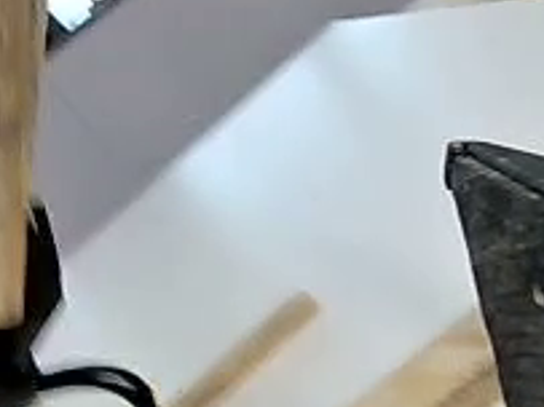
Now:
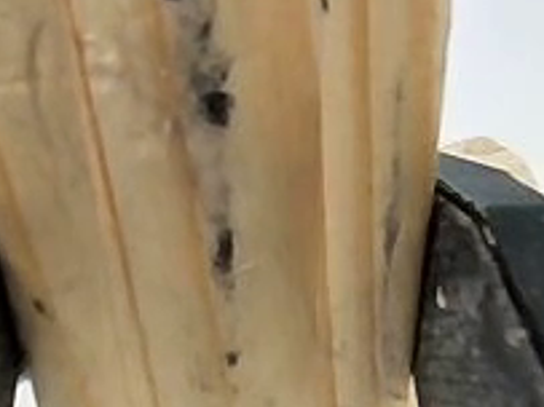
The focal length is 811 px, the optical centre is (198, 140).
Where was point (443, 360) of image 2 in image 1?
on the gripper
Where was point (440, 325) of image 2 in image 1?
on the gripper
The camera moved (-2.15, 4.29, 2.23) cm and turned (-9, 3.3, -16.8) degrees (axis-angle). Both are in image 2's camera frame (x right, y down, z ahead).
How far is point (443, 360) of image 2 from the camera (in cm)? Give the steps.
Match in image 1: it moves with the camera, so can't triangulate
Estimated depth ~ 7.6 cm
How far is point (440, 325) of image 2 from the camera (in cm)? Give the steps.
Match in image 1: it moves with the camera, so can't triangulate
Estimated depth ~ 7.7 cm
